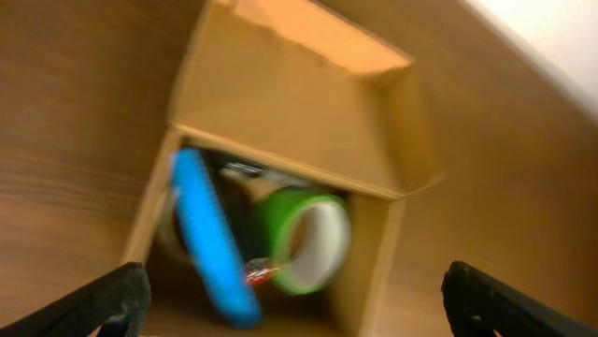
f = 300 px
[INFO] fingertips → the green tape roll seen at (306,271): 0.214 metres
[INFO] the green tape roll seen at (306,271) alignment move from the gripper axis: right 0.006 metres and down 0.149 metres
